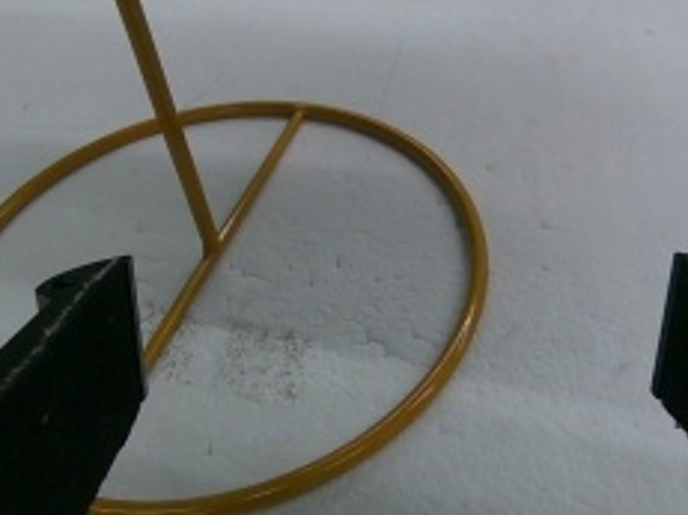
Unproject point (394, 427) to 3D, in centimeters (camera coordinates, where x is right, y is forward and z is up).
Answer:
(1.1, 14.4, -3.8)

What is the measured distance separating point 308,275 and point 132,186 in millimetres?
77

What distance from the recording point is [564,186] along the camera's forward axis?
20.0cm

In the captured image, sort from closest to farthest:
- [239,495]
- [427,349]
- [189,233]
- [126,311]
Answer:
1. [126,311]
2. [239,495]
3. [427,349]
4. [189,233]

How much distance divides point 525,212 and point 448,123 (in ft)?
0.171

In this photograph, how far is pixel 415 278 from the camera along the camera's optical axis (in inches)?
7.00

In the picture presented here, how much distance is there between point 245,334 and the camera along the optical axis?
0.554 feet

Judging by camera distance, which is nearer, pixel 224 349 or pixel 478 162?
pixel 224 349

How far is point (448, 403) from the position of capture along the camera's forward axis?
0.150 metres

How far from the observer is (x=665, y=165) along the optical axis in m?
0.203

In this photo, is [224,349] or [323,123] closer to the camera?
[224,349]

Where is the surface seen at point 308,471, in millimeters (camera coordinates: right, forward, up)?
(-8, 138, -46)

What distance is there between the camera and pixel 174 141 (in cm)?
15.8

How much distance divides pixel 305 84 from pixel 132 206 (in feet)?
0.285

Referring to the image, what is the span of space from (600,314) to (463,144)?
0.079m

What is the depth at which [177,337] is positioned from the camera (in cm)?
17.0

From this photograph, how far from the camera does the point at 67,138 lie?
0.243 m

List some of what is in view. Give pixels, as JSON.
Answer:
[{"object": "ring", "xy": [206, 311]}]
